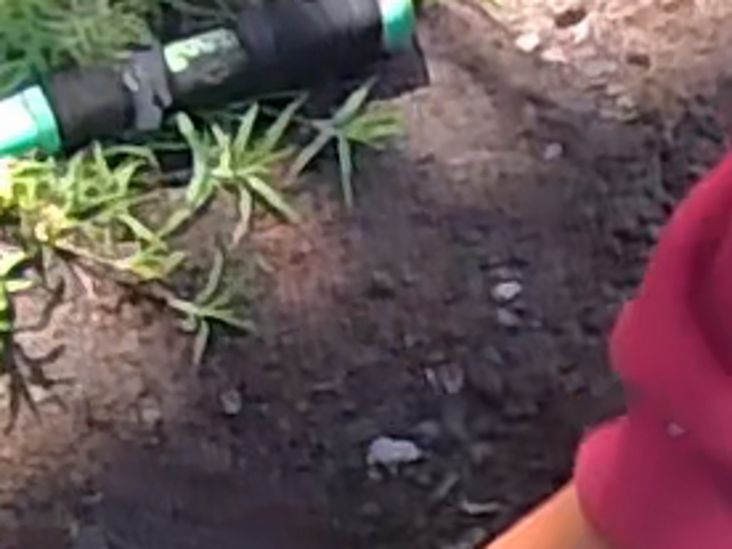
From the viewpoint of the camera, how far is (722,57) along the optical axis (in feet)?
2.31

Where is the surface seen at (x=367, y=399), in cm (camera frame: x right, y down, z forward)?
(0.0, 4.4, 58.8)

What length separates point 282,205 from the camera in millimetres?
628

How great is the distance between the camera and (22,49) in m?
0.63

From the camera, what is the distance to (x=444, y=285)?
61.8cm

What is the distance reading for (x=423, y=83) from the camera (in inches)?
26.41

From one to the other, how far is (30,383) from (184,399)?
0.06m

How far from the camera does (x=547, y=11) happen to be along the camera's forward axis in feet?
2.33

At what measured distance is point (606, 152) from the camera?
0.67 meters

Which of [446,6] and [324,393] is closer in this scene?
[324,393]

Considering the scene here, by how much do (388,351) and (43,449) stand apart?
0.13 metres

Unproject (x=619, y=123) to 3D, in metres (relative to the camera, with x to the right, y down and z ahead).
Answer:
(0.100, -0.060, 0.674)

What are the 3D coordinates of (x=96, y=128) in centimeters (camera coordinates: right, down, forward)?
(-10.0, -5.4, 61.1)

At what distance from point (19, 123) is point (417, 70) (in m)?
0.16

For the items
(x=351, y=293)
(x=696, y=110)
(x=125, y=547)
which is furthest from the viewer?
(x=696, y=110)

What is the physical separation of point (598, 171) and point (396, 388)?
0.13 m

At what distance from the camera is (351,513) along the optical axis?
566 mm

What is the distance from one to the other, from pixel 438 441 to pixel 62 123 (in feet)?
0.59

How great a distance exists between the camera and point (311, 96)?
0.65 m

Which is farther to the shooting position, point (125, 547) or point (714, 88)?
point (714, 88)

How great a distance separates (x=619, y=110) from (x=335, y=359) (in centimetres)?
16.8

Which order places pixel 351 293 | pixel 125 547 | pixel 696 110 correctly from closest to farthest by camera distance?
pixel 125 547, pixel 351 293, pixel 696 110

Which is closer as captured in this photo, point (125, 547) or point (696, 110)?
point (125, 547)
